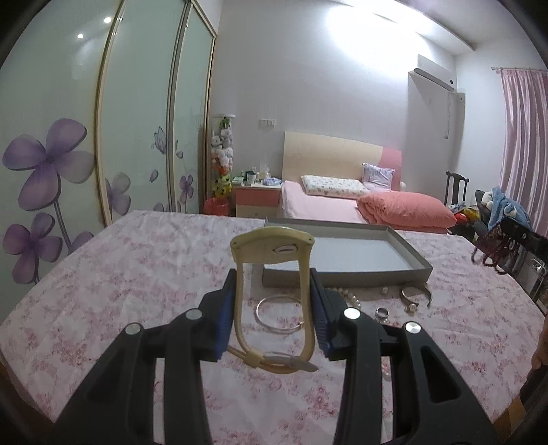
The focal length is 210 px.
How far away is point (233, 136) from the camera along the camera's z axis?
7.137 feet

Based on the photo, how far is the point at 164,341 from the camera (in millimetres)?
61

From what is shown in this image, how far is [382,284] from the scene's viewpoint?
316mm

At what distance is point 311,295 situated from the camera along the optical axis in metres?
0.10

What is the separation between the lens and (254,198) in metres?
2.08

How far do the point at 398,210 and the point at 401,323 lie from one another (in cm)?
116.0

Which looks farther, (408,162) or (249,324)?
(408,162)

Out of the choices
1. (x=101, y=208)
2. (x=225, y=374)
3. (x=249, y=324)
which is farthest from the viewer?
(x=101, y=208)

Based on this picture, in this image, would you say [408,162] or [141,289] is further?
[408,162]

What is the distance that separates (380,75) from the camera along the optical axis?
72.96 inches

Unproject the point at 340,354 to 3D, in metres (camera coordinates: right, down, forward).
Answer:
(0.024, 0.047, 0.062)

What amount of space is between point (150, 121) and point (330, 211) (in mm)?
1439

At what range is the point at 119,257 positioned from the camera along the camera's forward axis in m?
0.33

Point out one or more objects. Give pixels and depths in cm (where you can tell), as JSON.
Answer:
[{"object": "looped strap", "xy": [272, 246], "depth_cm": 11.4}, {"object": "shallow grey cardboard tray", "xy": [404, 270]}]

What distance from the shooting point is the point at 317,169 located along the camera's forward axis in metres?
2.24

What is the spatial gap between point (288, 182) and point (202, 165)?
97.0cm

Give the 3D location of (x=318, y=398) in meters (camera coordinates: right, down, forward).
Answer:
(0.044, 0.172, 0.149)

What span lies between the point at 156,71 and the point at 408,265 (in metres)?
1.61
